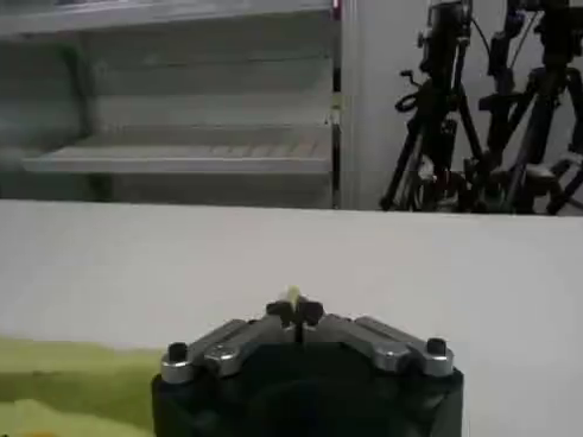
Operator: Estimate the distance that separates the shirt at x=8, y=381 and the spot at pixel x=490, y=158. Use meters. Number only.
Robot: 1.05
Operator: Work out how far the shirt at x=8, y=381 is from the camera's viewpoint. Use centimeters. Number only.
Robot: 27
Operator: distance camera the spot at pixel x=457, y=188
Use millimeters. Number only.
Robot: 1011
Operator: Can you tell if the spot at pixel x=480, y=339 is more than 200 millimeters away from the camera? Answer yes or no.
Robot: yes
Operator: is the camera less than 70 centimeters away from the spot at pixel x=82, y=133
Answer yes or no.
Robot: no
